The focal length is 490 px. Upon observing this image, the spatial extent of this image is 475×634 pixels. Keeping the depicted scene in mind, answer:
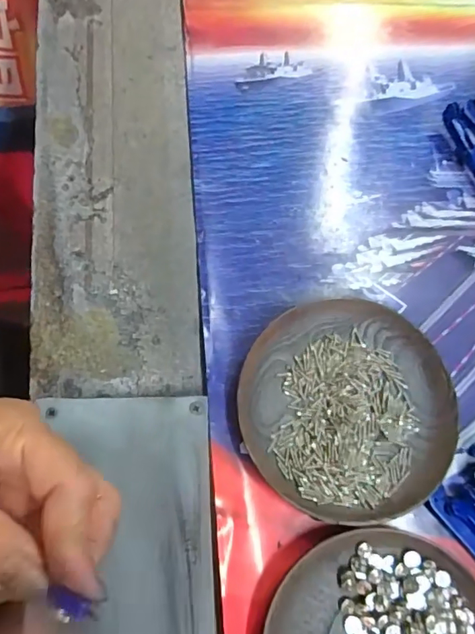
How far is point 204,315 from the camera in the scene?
28.3 centimetres

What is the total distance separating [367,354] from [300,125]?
158 millimetres

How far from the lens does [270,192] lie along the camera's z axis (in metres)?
0.312

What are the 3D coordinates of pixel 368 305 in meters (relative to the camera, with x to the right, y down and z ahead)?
(0.074, -0.006, 0.282)

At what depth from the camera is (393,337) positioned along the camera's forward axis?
0.283 metres

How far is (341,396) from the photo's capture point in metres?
0.272

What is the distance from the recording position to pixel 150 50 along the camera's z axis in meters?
0.336

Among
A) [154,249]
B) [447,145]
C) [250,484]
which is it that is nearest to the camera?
[250,484]

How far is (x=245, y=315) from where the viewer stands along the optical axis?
0.942 ft

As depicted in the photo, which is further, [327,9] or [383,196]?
[327,9]

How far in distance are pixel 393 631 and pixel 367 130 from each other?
11.43 inches

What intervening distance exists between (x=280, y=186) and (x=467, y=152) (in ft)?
0.413

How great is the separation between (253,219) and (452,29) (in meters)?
0.205

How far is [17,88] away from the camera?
51.5cm

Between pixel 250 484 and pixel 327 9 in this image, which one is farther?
pixel 327 9

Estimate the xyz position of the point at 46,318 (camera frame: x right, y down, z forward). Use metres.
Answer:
(-0.112, 0.001, 0.279)

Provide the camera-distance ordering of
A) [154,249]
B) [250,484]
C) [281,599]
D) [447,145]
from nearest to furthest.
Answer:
[281,599]
[250,484]
[154,249]
[447,145]

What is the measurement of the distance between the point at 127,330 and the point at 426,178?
0.214m

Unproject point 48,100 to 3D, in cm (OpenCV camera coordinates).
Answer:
(-12.5, -14.2, 31.8)

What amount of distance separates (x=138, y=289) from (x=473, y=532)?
227mm

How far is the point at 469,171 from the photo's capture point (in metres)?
0.329

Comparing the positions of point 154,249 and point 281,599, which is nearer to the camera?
point 281,599

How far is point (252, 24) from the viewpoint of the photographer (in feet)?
1.132
